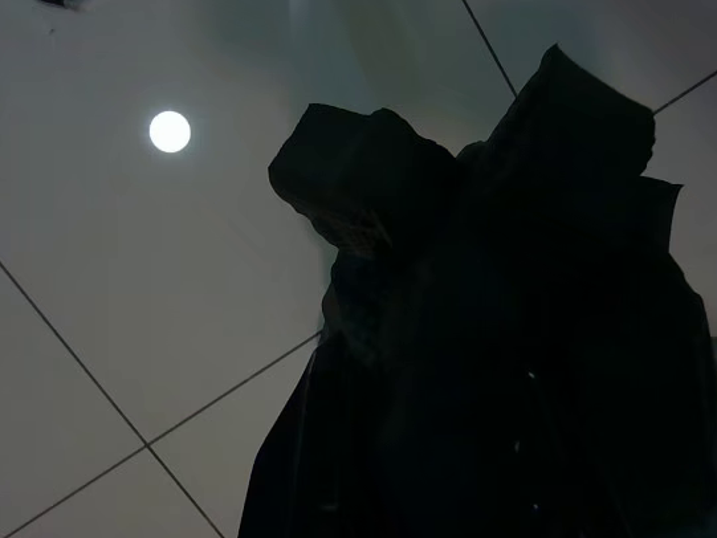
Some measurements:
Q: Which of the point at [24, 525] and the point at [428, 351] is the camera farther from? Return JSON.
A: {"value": "point at [24, 525]"}
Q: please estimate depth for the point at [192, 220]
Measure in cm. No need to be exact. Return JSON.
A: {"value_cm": 52}
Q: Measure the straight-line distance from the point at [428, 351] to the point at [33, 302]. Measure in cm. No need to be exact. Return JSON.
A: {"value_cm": 57}
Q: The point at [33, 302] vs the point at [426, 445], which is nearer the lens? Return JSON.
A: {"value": "point at [426, 445]"}
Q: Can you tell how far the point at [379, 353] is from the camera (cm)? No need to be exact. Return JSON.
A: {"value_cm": 8}
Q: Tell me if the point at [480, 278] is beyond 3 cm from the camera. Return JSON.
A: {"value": true}
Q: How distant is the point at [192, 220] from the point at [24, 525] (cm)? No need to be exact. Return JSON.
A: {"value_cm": 39}
